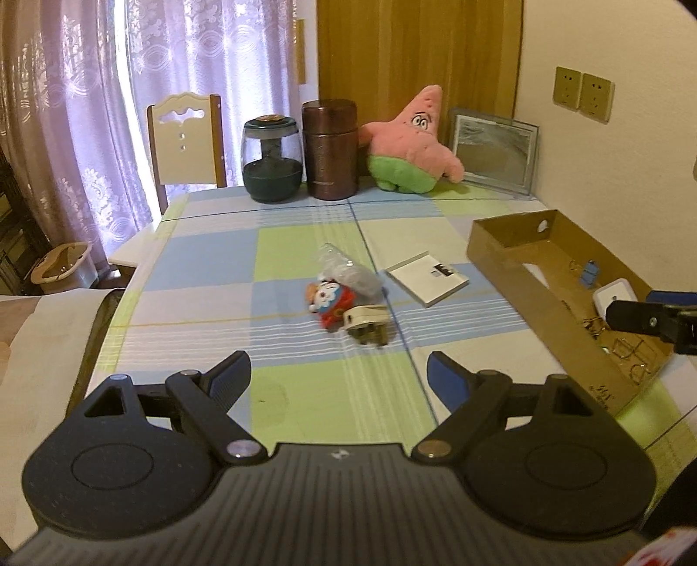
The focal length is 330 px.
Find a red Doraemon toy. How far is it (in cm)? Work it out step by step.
Pixel: (327, 297)
Opposite edges: (314, 312), (345, 286)
Size in the image = sqrt((345 - 314)**2 + (312 - 286)**2) = 40 px
Actual size ~ 4.6 cm
Depth = focal length * actual size / size in the image = 330 * 4.6 / 40 = 37.9 cm
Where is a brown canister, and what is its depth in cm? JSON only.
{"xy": [330, 130], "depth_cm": 55.8}
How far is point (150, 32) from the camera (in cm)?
93.9
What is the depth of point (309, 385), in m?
0.31
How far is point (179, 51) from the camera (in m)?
1.04
